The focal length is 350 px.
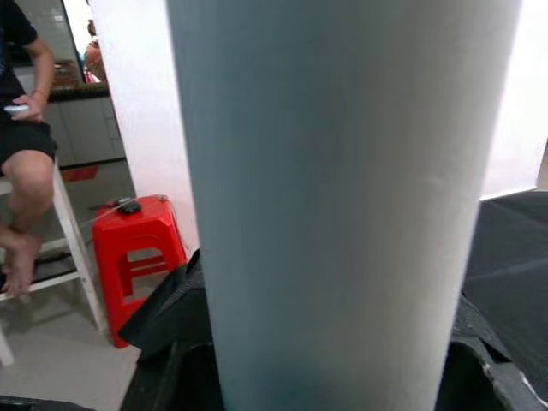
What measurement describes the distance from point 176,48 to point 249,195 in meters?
0.023

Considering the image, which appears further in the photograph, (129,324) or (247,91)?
(129,324)

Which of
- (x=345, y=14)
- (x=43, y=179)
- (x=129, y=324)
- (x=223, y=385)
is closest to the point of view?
(x=345, y=14)

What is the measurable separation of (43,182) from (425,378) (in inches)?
47.55

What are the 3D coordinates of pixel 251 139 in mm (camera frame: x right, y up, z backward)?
(-3, 8, -47)

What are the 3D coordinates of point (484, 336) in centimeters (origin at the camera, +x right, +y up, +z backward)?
(3.8, -2.5, -6.3)

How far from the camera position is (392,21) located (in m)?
0.039

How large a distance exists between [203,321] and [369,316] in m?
0.030

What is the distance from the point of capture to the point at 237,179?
5.0 centimetres

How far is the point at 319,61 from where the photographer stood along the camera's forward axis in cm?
4.1

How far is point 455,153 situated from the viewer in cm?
4.7

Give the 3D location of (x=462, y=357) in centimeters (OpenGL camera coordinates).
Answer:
(3.4, -2.8, -6.2)

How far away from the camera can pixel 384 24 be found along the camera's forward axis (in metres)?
0.040

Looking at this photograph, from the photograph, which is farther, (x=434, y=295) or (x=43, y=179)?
(x=43, y=179)

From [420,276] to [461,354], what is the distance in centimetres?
2.1

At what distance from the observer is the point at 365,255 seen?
5.1cm

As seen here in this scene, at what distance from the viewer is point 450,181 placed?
0.160 feet

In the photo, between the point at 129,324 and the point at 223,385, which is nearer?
the point at 223,385

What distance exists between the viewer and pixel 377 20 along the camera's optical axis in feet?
0.129

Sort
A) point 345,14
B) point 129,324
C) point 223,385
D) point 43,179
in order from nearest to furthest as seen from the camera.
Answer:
point 345,14
point 223,385
point 129,324
point 43,179

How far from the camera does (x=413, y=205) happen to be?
0.159 ft

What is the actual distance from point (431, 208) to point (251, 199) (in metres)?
0.026
